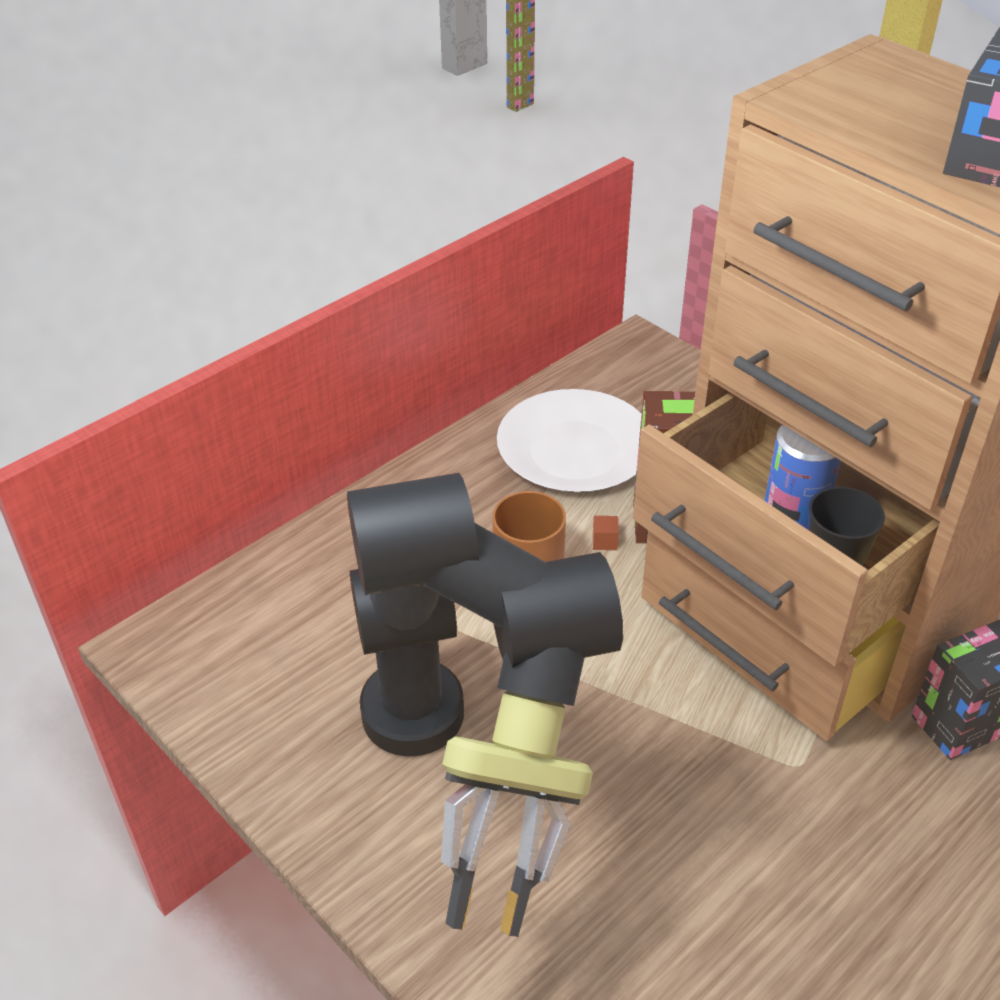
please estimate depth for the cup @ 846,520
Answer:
Around 125 centimetres.
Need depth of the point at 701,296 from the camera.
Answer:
Around 194 centimetres.
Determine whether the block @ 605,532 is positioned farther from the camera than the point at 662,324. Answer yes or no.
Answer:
no
